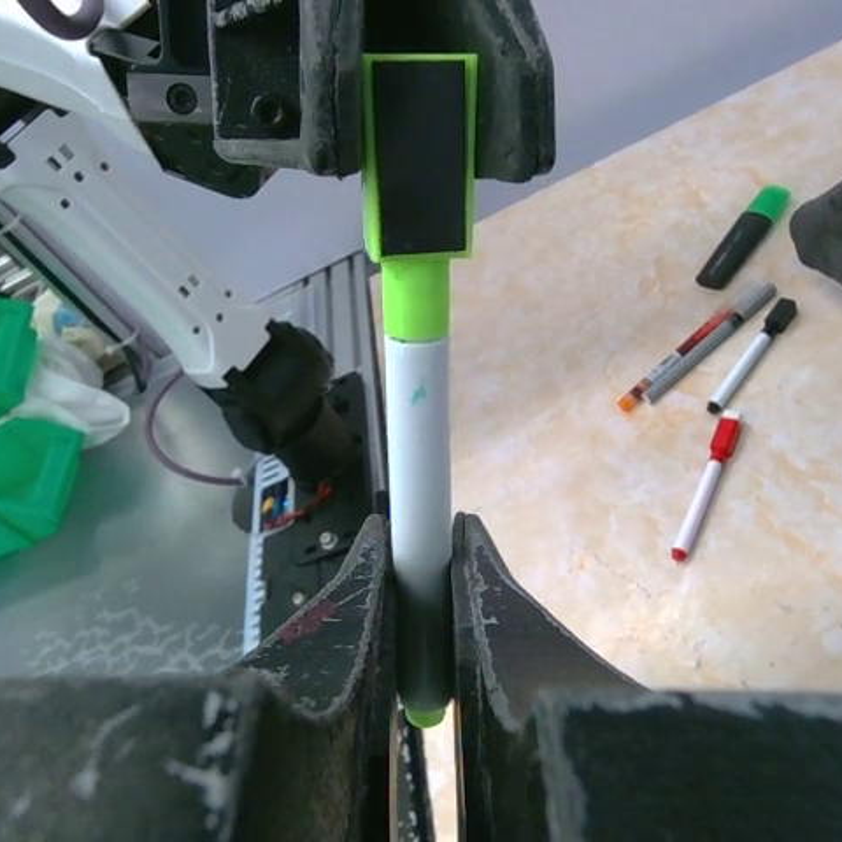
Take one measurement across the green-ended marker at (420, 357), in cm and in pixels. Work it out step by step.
True span ~ 8.7 cm
Edges: (420, 55), (420, 725)
Apparent span = 725 - 55 = 670 px
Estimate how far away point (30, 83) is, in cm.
33.7
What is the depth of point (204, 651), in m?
0.586
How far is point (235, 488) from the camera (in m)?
0.697
